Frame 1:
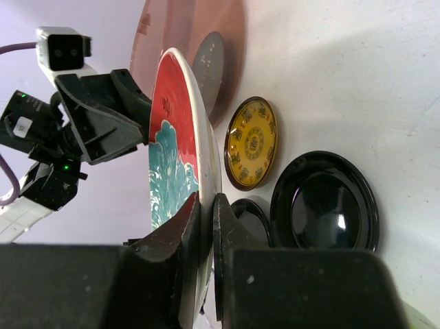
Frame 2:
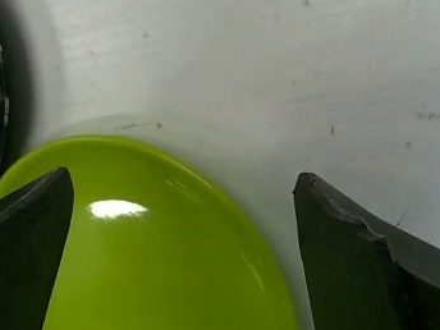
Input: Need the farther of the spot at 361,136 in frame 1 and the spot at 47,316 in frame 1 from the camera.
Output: The spot at 361,136 in frame 1 is further away.
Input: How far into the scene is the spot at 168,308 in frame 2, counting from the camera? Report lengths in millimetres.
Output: Looks like 206 mm.
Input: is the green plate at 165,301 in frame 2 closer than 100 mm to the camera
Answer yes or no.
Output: No
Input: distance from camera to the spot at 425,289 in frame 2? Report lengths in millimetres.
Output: I'd estimate 68 mm.
